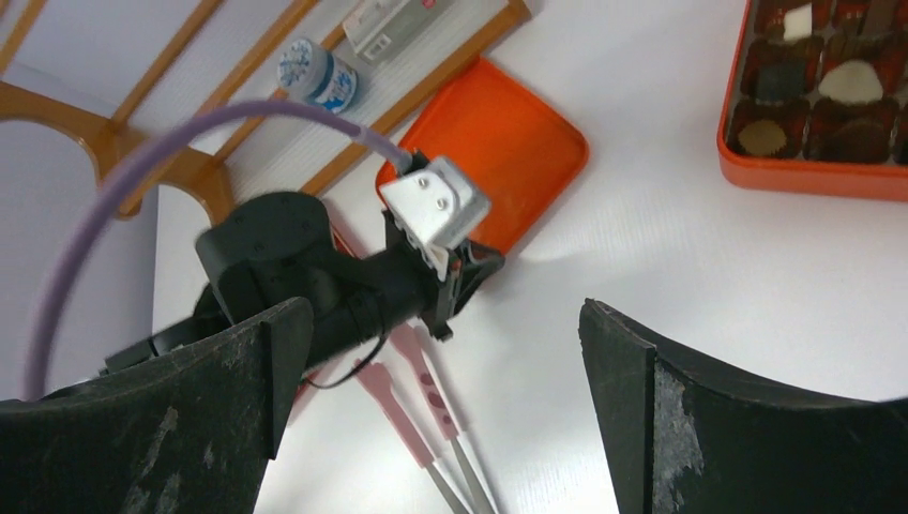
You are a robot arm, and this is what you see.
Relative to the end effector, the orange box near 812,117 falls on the right.
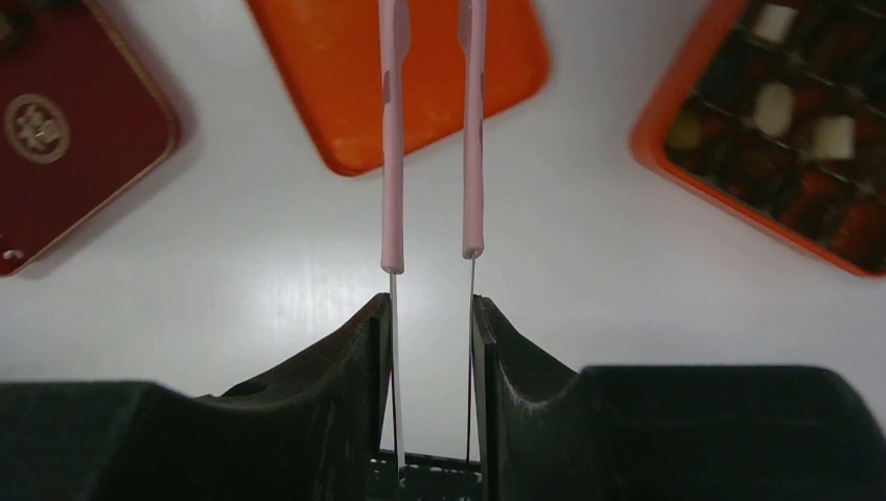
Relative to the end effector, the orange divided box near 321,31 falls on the left.
